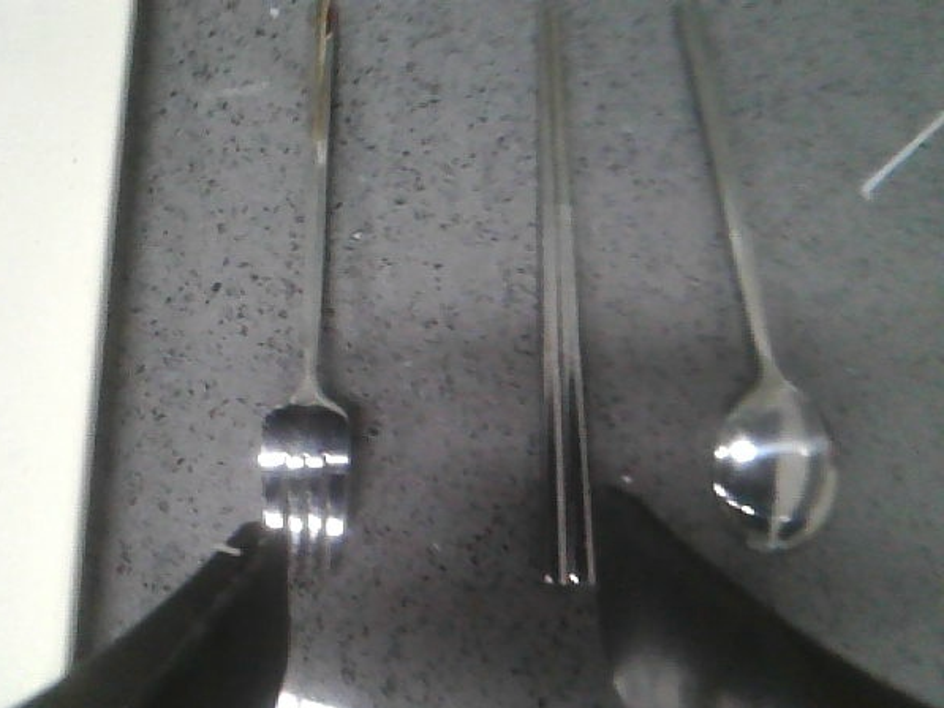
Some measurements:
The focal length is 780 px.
Q: If you guide a person facing the camera toward the spoon at (774, 454) by clock directions, with 12 straight ahead, is it closer to 9 o'clock or 3 o'clock?
A: 9 o'clock
Q: Which side of centre, left or right, is the only one the fork at (305, 433) is absent from?
A: Right
Q: If the image were rotated 180 degrees in its own plane, which side of the spoon at (774, 454) would the fork at (305, 433) be on, left or right?
A: Right
